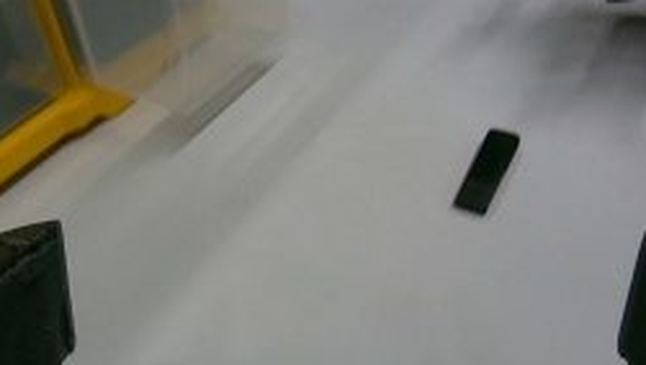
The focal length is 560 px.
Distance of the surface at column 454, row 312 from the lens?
~0.236m.
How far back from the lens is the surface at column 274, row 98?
~0.364m.
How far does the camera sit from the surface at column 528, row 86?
~0.365m.
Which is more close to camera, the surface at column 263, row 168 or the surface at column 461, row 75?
The surface at column 263, row 168.
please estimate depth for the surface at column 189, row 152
~0.323m.
